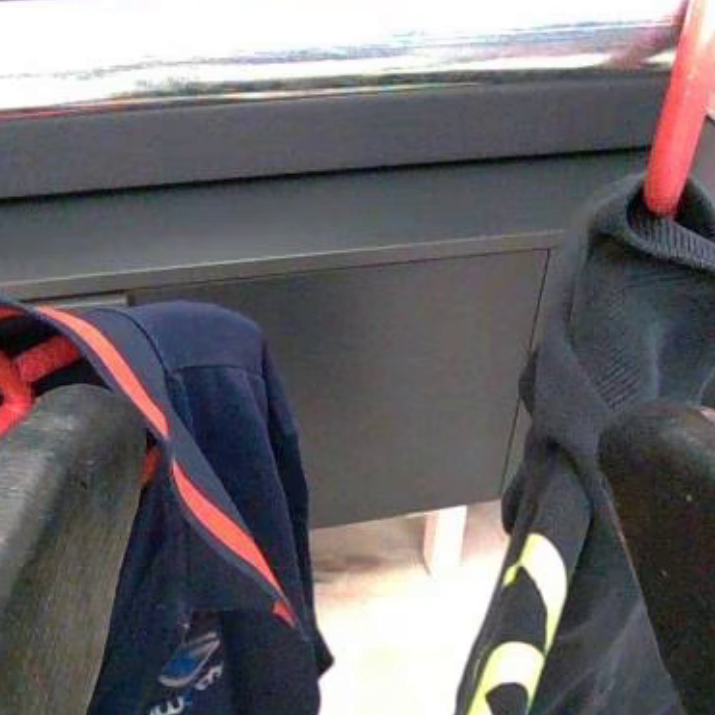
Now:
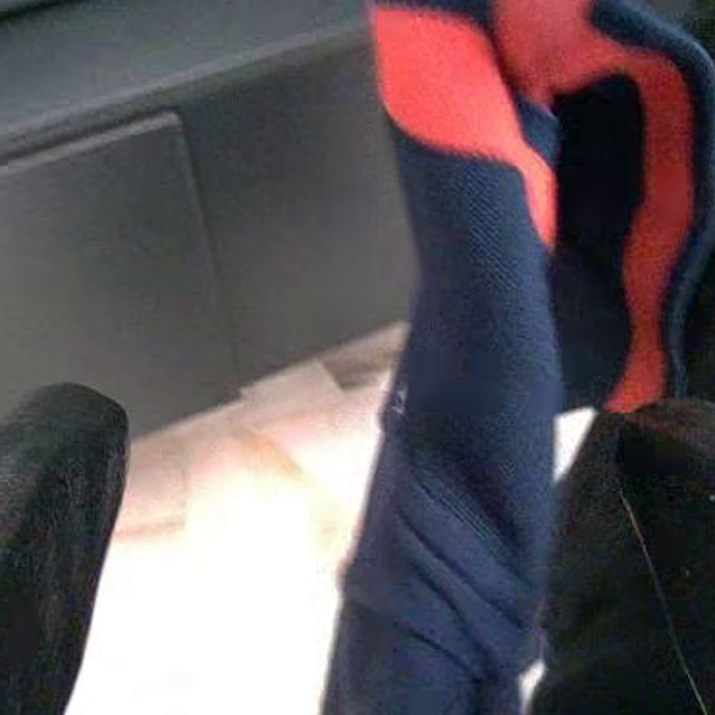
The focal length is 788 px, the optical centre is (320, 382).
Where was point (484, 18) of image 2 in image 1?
moved
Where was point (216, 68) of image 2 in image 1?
[162, 269]
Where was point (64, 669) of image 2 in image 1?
on the gripper
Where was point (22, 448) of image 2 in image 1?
on the gripper
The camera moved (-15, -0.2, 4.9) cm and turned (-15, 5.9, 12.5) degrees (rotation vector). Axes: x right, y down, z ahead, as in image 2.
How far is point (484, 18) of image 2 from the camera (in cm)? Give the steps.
Same point in image 1: it moved, so can't triangulate
Estimated depth ≈ 9.0 cm
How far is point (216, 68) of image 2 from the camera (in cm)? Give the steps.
Same point in image 1: (162, 269)
Lens distortion: small
Without the rotation = (162, 269) rotated by (15, -5.9, -12.5) degrees = (14, 91)
Parallax in x = 14 − 216 = -202 px
Pixels from centre = 14 − 320 = -306 px
Depth = (focal length × move right − pixels from centre × move ahead) / parallax = (788 × (-15) − (-306) × 4.9) / (-202) = (-11820 − (-1499.4)) / (-202) = -10320.6 / (-202) = 51.1 cm
